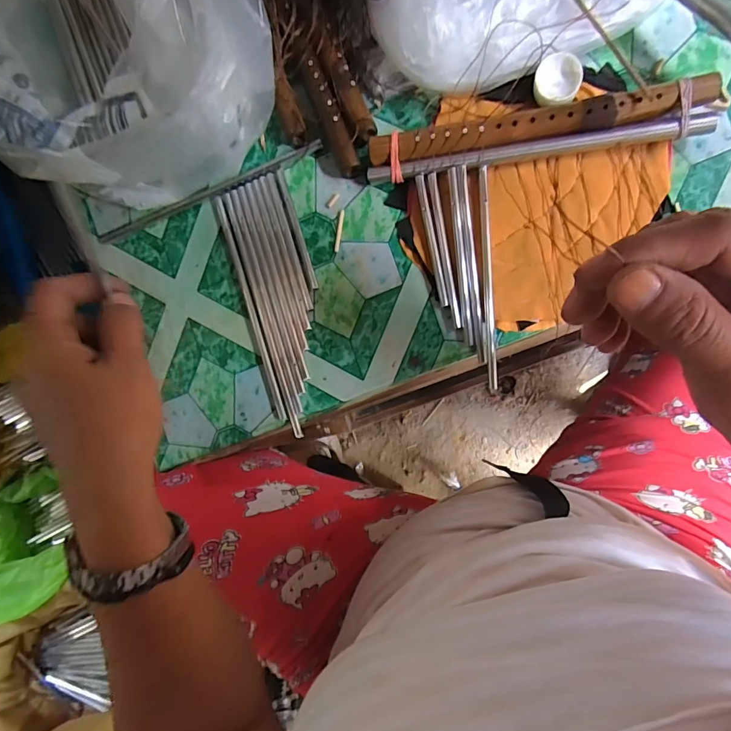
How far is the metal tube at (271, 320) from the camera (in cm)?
34.8
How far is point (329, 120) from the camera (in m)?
0.320
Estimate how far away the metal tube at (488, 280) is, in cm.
31.6
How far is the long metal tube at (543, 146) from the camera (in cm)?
30.3
